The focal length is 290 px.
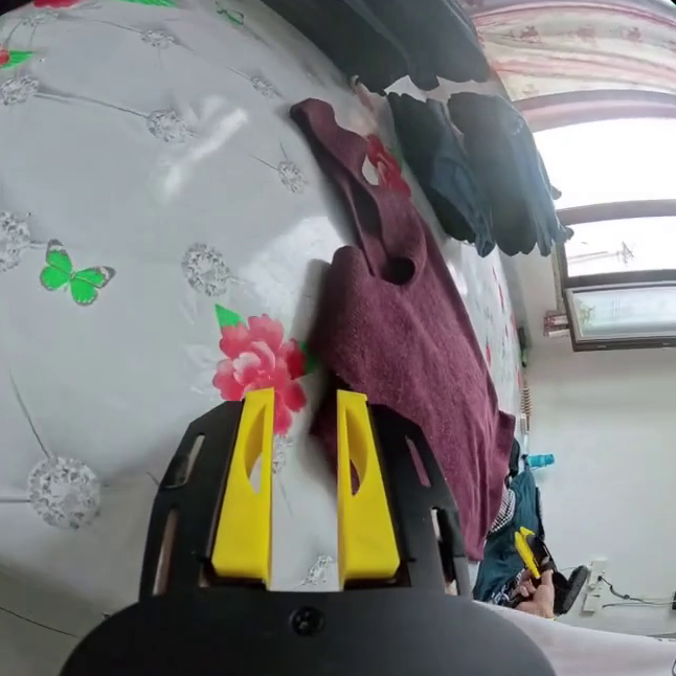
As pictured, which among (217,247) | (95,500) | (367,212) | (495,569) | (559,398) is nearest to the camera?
(95,500)

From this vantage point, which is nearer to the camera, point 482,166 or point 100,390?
point 100,390

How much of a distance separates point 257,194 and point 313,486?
8.28 inches

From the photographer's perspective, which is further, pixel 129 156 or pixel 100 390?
pixel 129 156

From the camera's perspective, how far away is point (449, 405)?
40.7cm

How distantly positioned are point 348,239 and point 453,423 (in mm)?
306

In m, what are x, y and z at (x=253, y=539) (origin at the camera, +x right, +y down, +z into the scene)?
(-0.020, 0.047, 0.057)

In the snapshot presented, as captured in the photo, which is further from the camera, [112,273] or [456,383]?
[456,383]

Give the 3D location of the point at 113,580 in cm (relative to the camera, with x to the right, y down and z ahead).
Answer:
(-9.8, 10.1, 7.3)

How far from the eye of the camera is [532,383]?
1.874m

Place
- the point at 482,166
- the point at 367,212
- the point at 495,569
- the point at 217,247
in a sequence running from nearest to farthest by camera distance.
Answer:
the point at 217,247, the point at 367,212, the point at 482,166, the point at 495,569

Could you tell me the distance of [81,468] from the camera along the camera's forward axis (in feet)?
0.268

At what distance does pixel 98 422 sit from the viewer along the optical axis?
94 mm

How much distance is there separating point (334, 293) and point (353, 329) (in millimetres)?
33

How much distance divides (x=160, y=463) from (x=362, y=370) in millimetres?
154

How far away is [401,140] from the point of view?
1.610 feet

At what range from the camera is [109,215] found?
0.114 meters

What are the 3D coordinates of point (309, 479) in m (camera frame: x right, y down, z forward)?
(-0.019, 0.095, 0.183)

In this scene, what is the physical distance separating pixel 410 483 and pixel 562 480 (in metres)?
2.010

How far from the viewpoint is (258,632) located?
0.034 metres

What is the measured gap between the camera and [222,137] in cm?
17.9

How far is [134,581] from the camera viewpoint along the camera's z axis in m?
0.080

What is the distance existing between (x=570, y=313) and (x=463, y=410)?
1.813m
